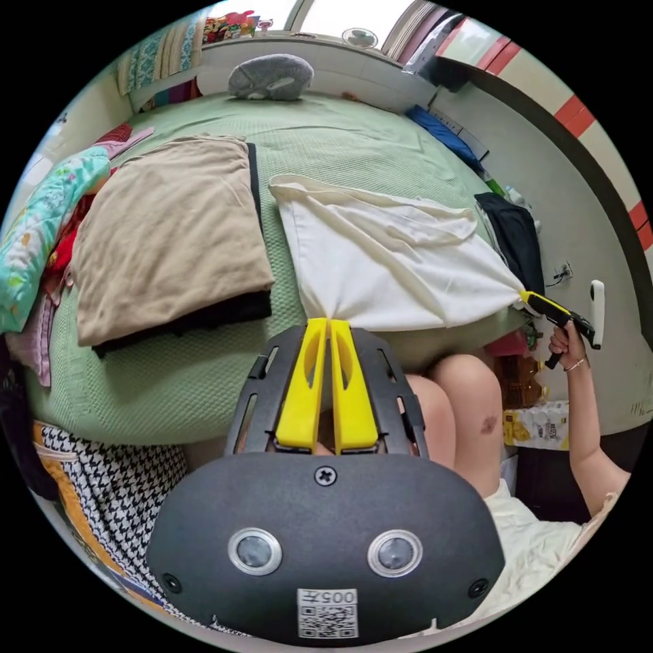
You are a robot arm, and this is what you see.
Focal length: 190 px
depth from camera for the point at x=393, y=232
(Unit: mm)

approx. 340mm

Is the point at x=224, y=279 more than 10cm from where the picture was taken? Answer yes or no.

yes

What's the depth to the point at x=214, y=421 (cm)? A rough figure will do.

approx. 24cm

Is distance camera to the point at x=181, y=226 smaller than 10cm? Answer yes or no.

no

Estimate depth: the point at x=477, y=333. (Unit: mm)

approx. 380mm

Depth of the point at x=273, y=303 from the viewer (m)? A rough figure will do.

approx. 0.28m

